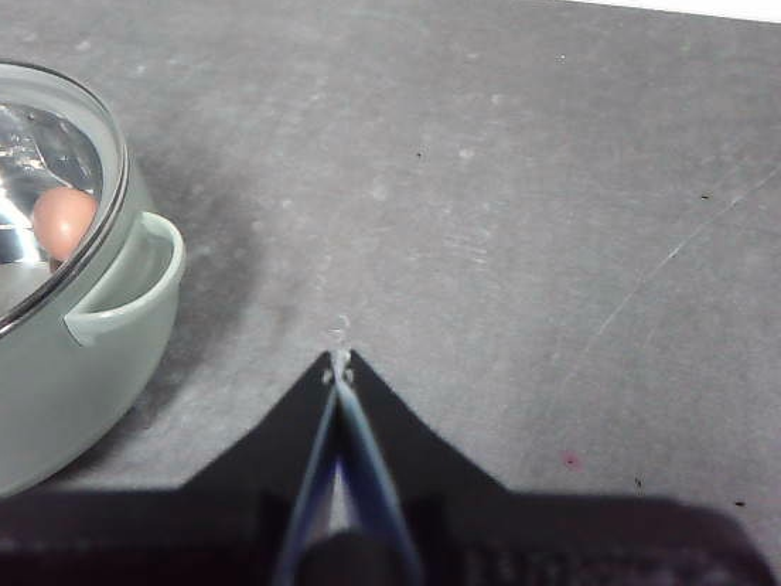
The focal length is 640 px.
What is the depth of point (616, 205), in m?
0.496
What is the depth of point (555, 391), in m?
0.395
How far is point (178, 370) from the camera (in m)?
0.411
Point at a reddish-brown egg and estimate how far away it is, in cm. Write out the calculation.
Location: (64, 221)
Edge pixels: (45, 250), (75, 190)
Span in pixels = √((75 − 45)² + (250 − 190)²) = 67 px
True span ≈ 4.1 cm
Depth = focal length × true span ÷ span in pixels = 640 × 4.1 ÷ 67 = 39.2 cm
